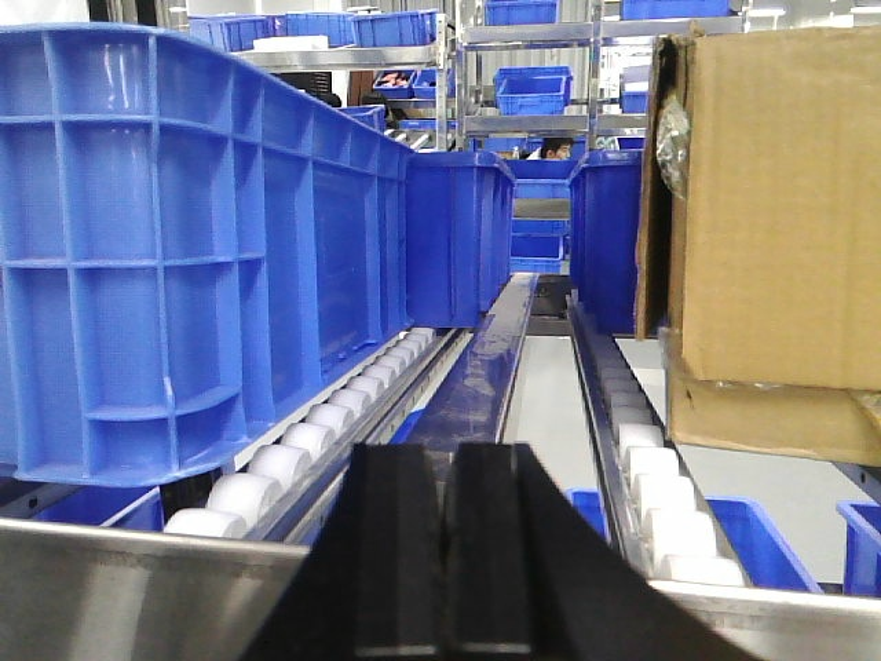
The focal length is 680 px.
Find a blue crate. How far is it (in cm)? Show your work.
Position in the image: (178, 234)
Edges: (205, 46), (205, 470)
Apparent size = 470 - 46 = 424 px
Actual size ≈ 16.3 cm
Distance from the camera = focal length * actual size / apparent size = 680 * 16.3 / 424 = 26.1 cm
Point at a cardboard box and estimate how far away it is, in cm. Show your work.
Position in the image: (770, 219)
Edges: (758, 32), (758, 450)
Apparent size = 450 - 32 = 418 px
Actual size ≈ 19.1 cm
Distance from the camera = focal length * actual size / apparent size = 680 * 19.1 / 418 = 31.1 cm
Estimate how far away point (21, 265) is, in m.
0.25
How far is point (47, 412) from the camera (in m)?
0.27
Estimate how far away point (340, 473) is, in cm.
33.4
